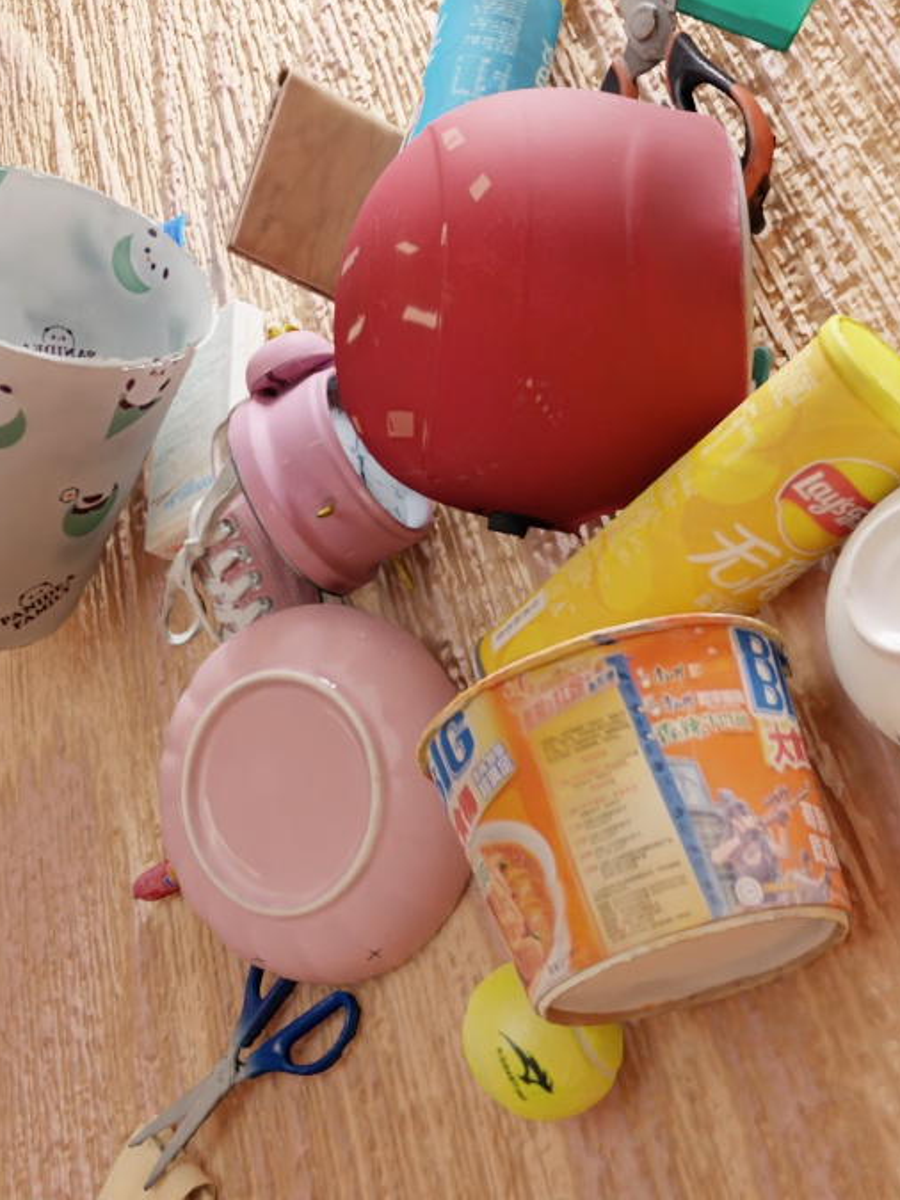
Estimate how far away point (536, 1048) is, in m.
0.643
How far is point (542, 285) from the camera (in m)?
0.691
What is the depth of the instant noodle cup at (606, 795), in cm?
62.1
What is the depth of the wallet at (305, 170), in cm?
96.5
